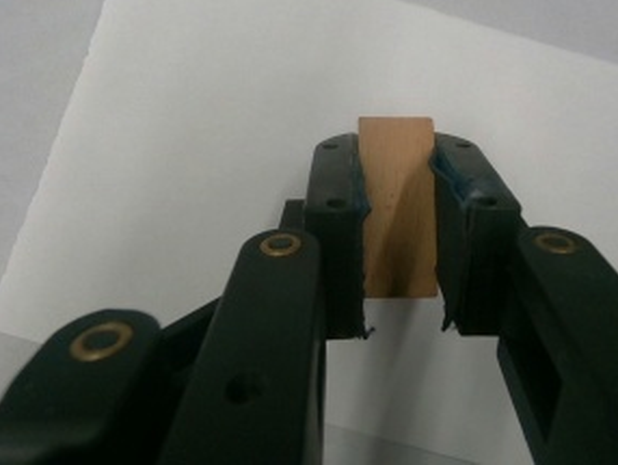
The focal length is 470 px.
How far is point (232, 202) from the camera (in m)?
0.114
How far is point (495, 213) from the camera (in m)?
0.080
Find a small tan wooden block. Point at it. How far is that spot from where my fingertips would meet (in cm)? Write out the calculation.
Where the fingertips would meet: at (388, 185), depth ≈ 10.8 cm
Small tan wooden block: at (394, 137), depth ≈ 10.2 cm
Forward = object depth - fingertip depth = 10.2 - 10.8 = -0.6 cm
Right of the fingertips ≈ 0.1 cm
Down from the fingertips ≈ -1.0 cm
Straight-line distance = √(forward² + right² + down²) = √((-0.6)² + 0.1² + (-1.0)²) = 1.2 cm
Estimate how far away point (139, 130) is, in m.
0.115
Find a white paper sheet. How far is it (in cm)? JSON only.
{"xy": [247, 50], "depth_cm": 11.9}
